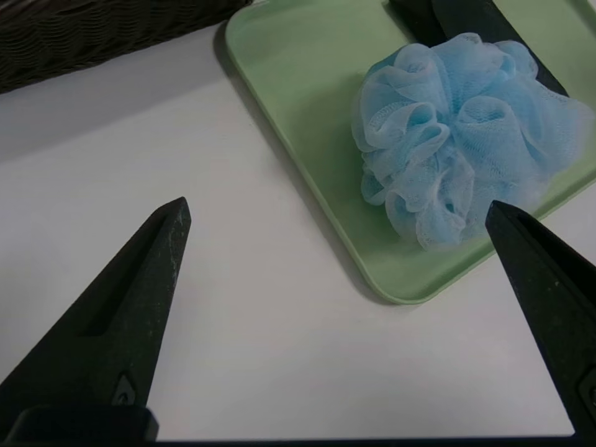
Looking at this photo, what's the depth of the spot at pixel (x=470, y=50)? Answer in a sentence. It's about 229 millimeters away.
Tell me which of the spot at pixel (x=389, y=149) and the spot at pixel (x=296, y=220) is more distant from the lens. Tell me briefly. Farther: the spot at pixel (x=296, y=220)
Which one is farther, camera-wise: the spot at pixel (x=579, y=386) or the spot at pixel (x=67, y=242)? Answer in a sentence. The spot at pixel (x=67, y=242) is further.
